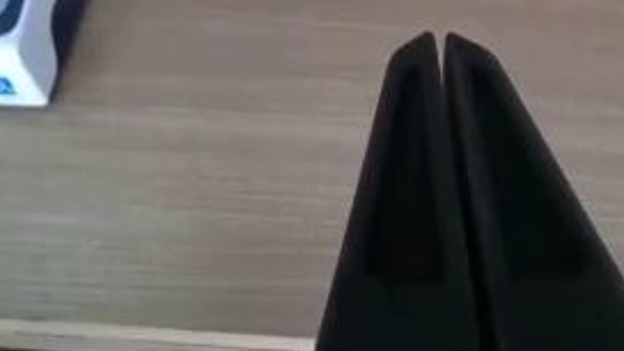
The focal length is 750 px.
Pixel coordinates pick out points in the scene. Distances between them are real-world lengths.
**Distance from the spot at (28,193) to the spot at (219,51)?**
14.4 cm.

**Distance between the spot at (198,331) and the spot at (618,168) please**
25.5 cm.

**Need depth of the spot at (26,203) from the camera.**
45.6 cm.

